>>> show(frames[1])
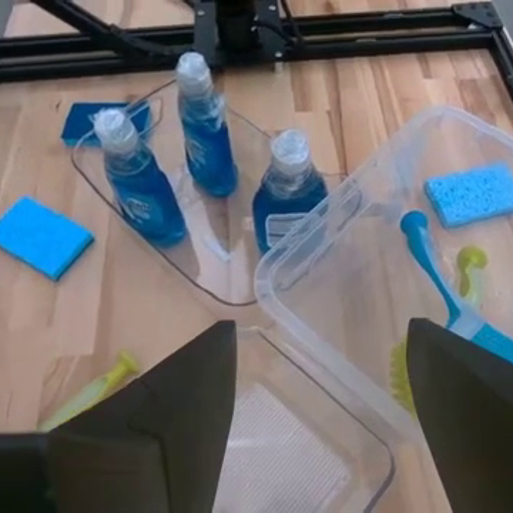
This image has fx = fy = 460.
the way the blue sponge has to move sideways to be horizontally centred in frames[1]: right.
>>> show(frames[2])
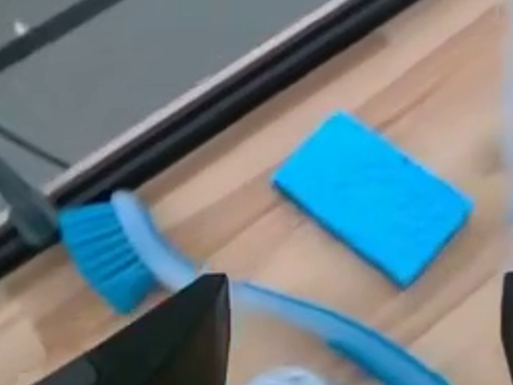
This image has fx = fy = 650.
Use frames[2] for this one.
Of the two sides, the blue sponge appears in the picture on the right.
